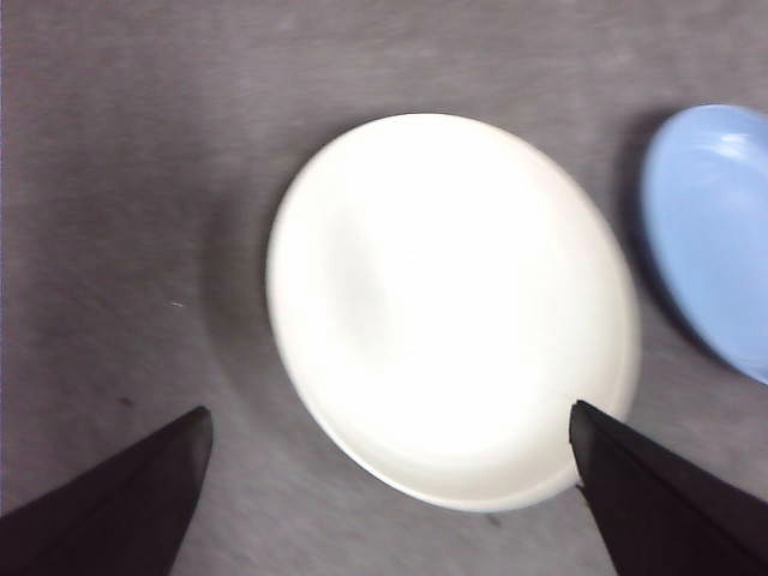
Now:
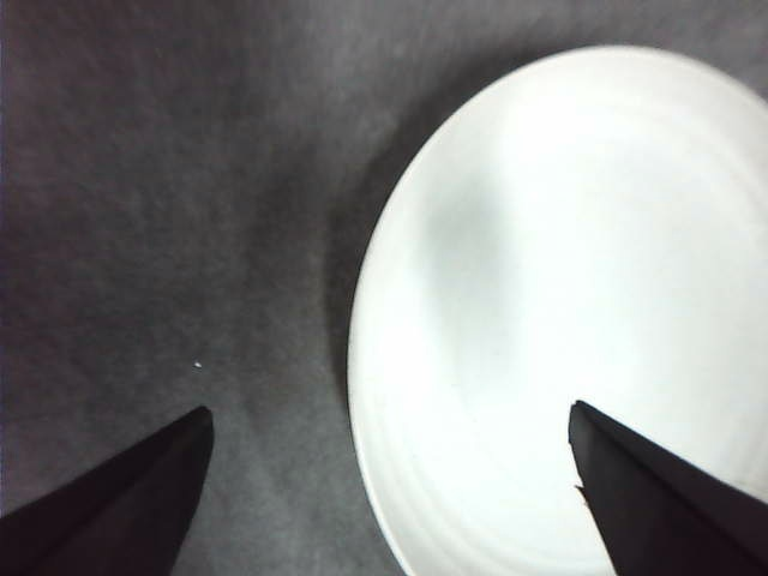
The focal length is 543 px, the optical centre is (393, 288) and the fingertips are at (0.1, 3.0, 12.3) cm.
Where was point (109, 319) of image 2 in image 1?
[119, 273]
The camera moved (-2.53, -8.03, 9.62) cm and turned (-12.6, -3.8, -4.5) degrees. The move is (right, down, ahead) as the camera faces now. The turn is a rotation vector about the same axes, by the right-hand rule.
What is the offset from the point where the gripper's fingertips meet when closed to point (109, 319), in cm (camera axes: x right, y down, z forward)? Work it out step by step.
Same point in image 1: (119, 273)
Lens distortion: small
Corrected for the turn = (119, 273) rotated by (12.6, 3.8, 4.5) degrees = (161, 133)
Disparity in y = 133 − 319 = -186 px
Pixels from centre = 133 − 288 = -155 px
Depth = (focal length × move down − pixels from centre × move ahead) / disparity = (543 × (-8.03) − (-155) × 9.62) / (-186) = (-4360.29 − (-1491.1)) / (-186) = -2869.19 / (-186) = 15.4 cm
Right of the camera = (x − centre x) × depth / focal length = (109 − 393) × 15.4 / 543 = -8.1 cm
Down from the camera = (y − centre y) × depth / focal length = (319 − 288) × 15.4 / 543 = 0.9 cm
Offset = (right, down, depth) − fingertips = (-8.1, 0.9, 15.4) − (0.1, 3.0, 12.3) = (-8.2, -2.1, 3.1) cm
Is that point where the fingertips would close? no
